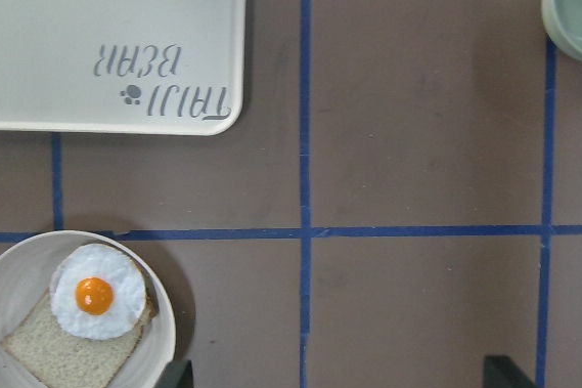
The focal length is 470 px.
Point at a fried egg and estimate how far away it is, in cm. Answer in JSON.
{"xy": [96, 286], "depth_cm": 44.1}
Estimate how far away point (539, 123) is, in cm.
46.0
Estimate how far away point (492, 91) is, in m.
0.458
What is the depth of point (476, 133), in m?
0.461
